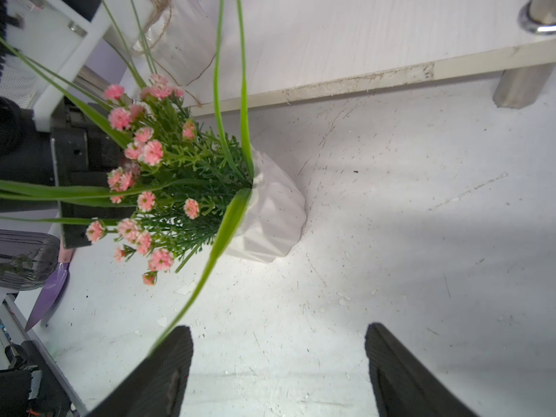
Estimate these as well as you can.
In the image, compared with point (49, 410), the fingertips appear higher.
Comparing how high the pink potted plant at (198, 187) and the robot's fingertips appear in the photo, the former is higher.
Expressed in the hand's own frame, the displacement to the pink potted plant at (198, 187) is 4 cm to the left, 4 cm up and 6 cm forward.
